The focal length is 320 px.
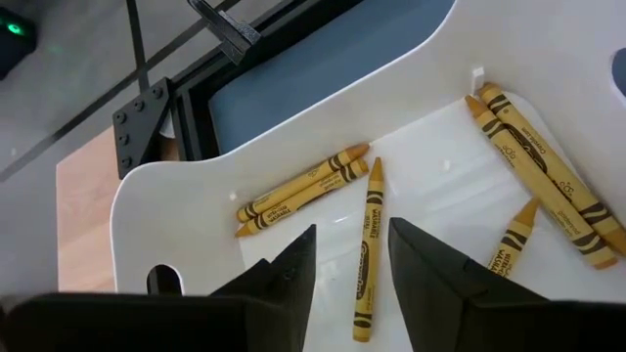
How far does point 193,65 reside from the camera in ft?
0.764

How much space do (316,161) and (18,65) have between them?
3188 millimetres

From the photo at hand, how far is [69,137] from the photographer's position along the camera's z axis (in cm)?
183.8

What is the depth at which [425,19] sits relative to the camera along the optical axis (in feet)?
0.609

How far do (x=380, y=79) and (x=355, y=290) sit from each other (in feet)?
0.354

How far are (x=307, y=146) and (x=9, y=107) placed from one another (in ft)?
10.038

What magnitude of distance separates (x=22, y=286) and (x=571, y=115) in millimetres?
2359

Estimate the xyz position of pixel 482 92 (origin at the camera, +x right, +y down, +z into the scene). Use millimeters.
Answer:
(81, -42, 153)

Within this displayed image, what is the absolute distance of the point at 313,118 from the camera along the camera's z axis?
0.470 ft

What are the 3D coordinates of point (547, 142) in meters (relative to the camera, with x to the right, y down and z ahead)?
(0.105, -0.017, 0.142)

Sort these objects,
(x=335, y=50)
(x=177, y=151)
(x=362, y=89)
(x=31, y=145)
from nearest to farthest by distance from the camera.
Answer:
(x=362, y=89) < (x=335, y=50) < (x=177, y=151) < (x=31, y=145)

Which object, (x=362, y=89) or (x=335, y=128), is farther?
(x=335, y=128)

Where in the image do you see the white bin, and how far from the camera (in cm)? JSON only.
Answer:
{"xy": [196, 186], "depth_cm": 16.2}

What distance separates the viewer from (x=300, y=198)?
181 mm

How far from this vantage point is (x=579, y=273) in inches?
5.15

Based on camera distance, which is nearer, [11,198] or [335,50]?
[335,50]

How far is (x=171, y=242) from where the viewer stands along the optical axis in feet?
0.513

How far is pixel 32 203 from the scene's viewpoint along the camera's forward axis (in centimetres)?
183.2
